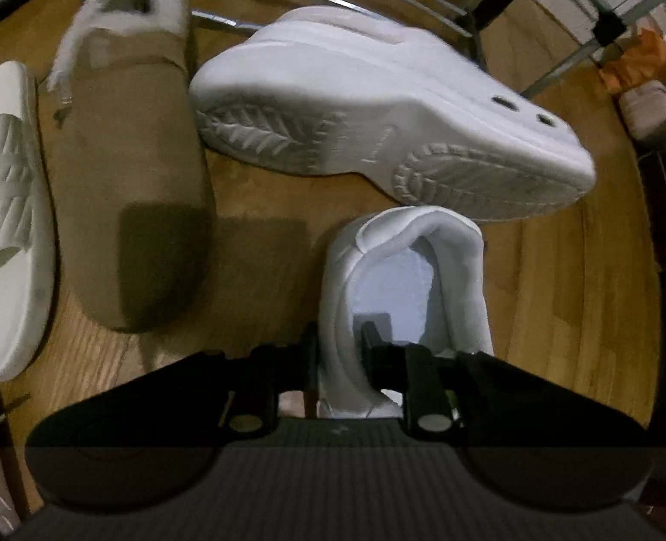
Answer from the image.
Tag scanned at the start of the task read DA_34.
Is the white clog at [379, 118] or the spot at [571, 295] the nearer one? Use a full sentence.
Of the spot at [571, 295] and the white clog at [379, 118], the one nearer the lens is the white clog at [379, 118].
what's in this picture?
A gripper over a wooden floor with several shoes on it, including a white clog on its side and a tan one with fluffy lining.
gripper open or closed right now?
open
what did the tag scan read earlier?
DA_34
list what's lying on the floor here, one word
shoes
